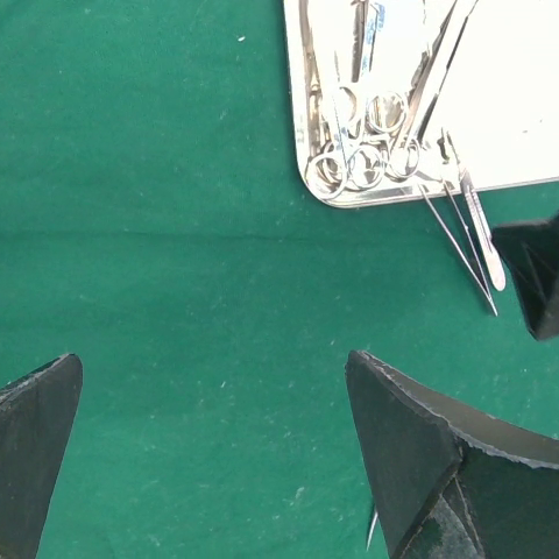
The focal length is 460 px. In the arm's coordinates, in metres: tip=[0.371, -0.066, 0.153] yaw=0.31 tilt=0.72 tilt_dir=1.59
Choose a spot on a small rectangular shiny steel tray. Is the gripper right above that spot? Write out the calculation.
Small rectangular shiny steel tray: at (517, 105)
Going straight down, the gripper lands at: (168, 289)
Offset right in the image ≈ 0.251 m
Offset up in the image ≈ 0.123 m
Image right, in the arm's axes = (cos(yaw), sin(yaw)) = (cos(0.31), sin(0.31)) = (0.952, 0.305)
Image up, in the arm's axes = (-sin(yaw), cos(yaw)) = (-0.305, 0.952)
Move = offset right * image right + offset up * image up = 0.251 * (0.952, 0.305) + 0.123 * (-0.305, 0.952) = (0.201, 0.194) m
Target = tip + move = (0.371, -0.066) + (0.201, 0.194) = (0.572, 0.128) m
Distance to move = sqrt(0.201^2 + 0.194^2) = 0.279 m
Lined up (within 0.02 m)? 0.279 >= 0.02, so no
